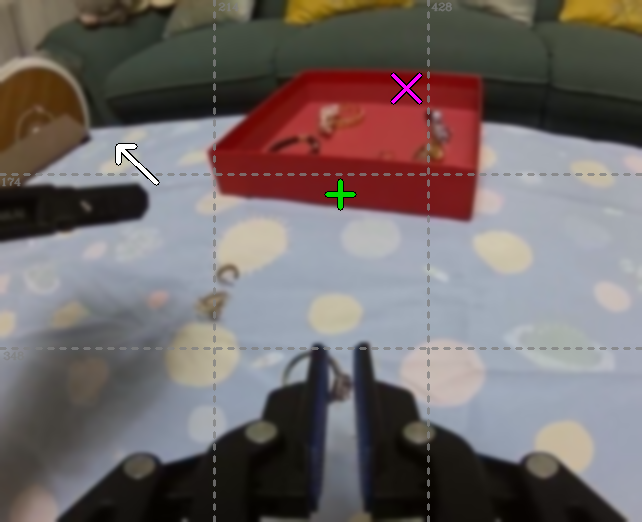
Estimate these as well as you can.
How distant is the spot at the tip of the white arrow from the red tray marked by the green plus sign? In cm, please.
40.9
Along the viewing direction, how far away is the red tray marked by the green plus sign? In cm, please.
33.2
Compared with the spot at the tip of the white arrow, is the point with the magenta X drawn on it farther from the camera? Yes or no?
No.
